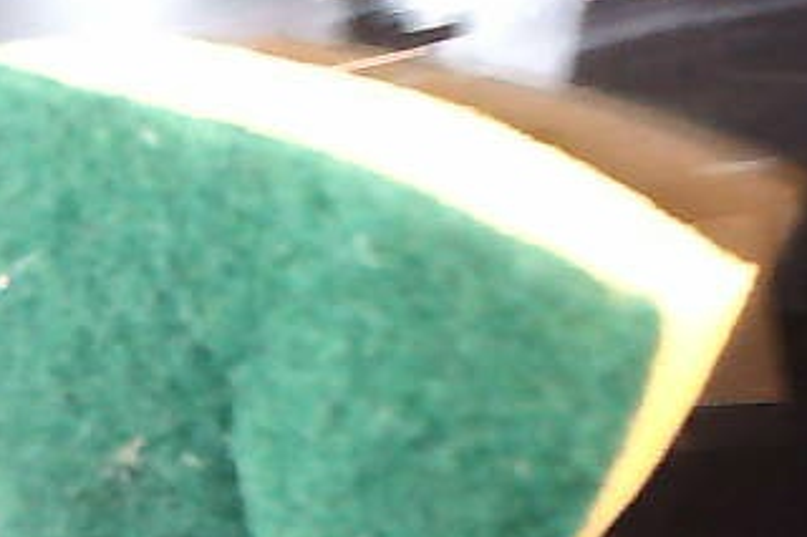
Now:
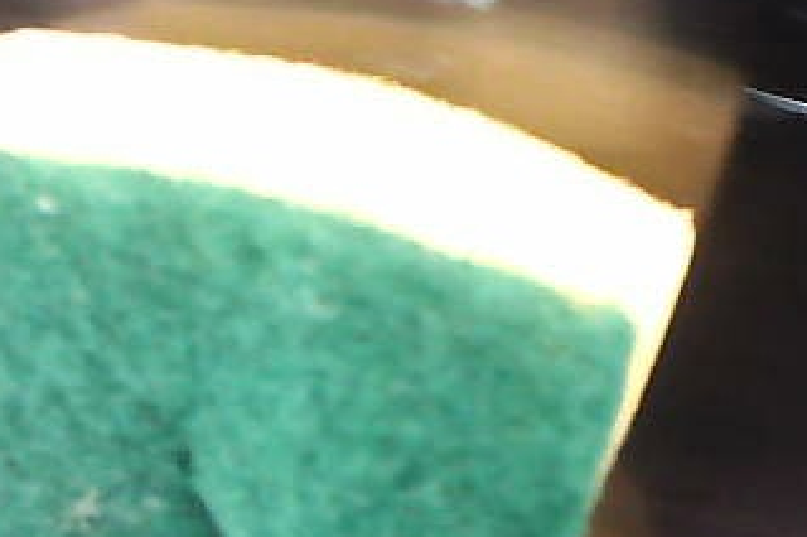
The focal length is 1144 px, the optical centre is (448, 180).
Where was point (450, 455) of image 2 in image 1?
moved
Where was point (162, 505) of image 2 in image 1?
moved
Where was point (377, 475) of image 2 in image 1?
moved
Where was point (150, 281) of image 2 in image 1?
moved
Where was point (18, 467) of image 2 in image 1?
moved
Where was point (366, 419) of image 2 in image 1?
moved
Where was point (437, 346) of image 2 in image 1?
moved
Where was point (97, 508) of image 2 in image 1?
moved
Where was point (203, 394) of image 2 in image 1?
moved
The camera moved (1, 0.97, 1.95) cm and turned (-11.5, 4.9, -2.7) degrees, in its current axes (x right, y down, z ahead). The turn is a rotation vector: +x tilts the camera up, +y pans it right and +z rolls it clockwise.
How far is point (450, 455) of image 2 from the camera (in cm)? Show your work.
Same point in image 1: it moved, so can't triangulate
Depth ≈ 8.9 cm
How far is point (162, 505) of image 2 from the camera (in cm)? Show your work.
Same point in image 1: it moved, so can't triangulate
Depth ≈ 10.0 cm
